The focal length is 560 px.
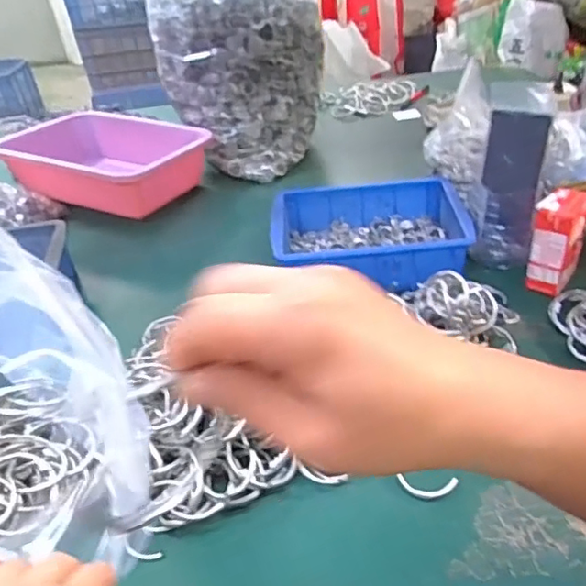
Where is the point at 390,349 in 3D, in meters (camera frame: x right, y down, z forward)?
(0.032, 0.019, 0.178)

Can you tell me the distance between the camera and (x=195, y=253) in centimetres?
87.6

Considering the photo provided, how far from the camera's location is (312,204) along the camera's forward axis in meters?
0.786

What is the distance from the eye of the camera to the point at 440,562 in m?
0.412

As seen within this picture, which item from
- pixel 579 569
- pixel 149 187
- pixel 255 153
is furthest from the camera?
pixel 255 153

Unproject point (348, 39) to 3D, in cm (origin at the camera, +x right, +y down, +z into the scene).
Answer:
(24.1, -105.2, 244.7)

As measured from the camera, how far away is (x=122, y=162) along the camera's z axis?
1.070 m

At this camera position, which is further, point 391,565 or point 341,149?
point 341,149

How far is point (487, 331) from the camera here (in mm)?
596

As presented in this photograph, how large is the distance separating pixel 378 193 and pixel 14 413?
52.3cm

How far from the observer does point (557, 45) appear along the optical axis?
79.73 inches

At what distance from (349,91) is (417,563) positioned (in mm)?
1022

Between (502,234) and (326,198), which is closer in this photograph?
(502,234)

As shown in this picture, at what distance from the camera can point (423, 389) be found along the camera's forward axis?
0.176 metres

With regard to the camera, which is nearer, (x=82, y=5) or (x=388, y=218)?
(x=388, y=218)

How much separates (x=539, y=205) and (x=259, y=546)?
18.19 inches

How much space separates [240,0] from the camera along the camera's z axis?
2.915 ft

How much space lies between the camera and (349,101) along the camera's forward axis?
118.8 centimetres

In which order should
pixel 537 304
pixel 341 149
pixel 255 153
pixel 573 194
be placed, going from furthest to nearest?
pixel 341 149 → pixel 255 153 → pixel 537 304 → pixel 573 194

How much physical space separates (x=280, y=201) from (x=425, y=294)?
282 mm

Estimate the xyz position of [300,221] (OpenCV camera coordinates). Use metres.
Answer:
(0.013, -0.099, 0.800)

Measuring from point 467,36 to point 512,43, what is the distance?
17.5 cm

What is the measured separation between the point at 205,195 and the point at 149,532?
2.042 feet
